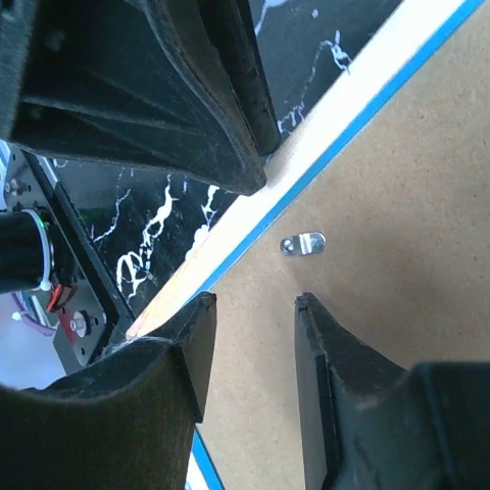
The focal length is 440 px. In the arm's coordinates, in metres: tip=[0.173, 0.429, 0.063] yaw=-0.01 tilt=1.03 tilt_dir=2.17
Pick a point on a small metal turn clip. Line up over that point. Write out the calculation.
Small metal turn clip: at (304, 244)
Going straight down, the gripper lands at: (309, 289)
Error right in the image ≈ 0.000 m
Error up in the image ≈ 0.017 m
Image right, in the arm's axes = (cos(yaw), sin(yaw)) = (cos(-0.01), sin(-0.01)) = (1.000, -0.010)
Image up, in the arm's axes = (-sin(yaw), cos(yaw)) = (0.010, 1.000)
Move = error right × image right + error up × image up = 0.000 × (1.000, -0.010) + 0.017 × (0.010, 1.000) = (0.000, 0.017) m
New position = tip + move = (0.173, 0.429) + (0.000, 0.017) = (0.173, 0.446) m
Length of the move = √(0.000² + 0.017²) = 0.017 m
Already lined up (within 0.02 m)? 0.017 < 0.02, so yes
